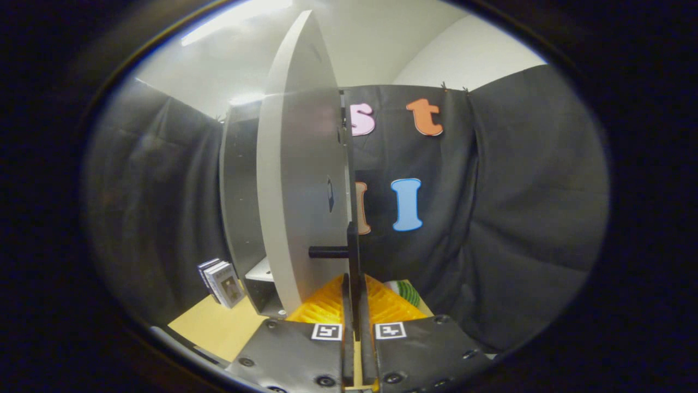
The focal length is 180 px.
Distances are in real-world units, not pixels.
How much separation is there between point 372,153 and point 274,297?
0.898 m

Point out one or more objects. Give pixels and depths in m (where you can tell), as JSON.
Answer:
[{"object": "pale shelf", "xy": [261, 271], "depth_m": 0.498}, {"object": "tan table", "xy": [212, 324]}, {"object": "shoe cabinet door", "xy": [300, 207]}]

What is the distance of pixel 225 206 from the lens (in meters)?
0.406

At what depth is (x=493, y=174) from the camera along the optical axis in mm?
724

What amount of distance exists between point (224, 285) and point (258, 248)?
37.1 cm

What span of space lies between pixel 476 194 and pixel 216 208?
157.1 centimetres

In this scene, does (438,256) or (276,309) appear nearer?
(276,309)

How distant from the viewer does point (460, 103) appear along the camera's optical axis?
771 millimetres

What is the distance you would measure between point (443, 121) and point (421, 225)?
0.686 m

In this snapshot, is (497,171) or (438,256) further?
(438,256)

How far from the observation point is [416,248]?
0.929 metres

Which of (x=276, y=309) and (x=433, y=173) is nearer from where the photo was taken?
(x=276, y=309)

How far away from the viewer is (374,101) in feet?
2.716

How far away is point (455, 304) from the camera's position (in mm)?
918

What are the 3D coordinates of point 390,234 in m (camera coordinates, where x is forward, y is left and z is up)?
(0.926, -0.194, -0.188)

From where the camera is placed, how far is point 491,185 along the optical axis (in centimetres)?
74.0

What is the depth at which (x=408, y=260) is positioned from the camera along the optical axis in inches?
37.13

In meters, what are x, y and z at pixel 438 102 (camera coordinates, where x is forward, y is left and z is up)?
(0.797, -0.492, 0.677)
